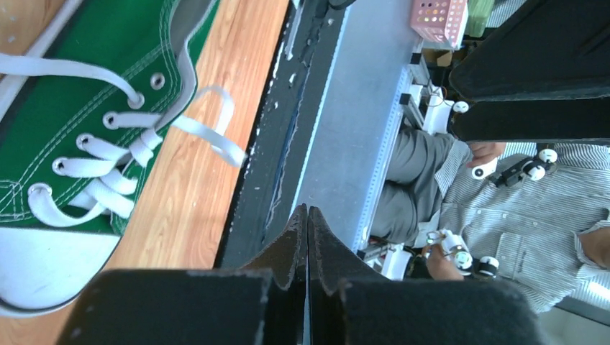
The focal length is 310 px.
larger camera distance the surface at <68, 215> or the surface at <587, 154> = The surface at <587, 154>
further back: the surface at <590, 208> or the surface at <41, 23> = The surface at <590, 208>
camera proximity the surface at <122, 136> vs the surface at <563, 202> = The surface at <122, 136>
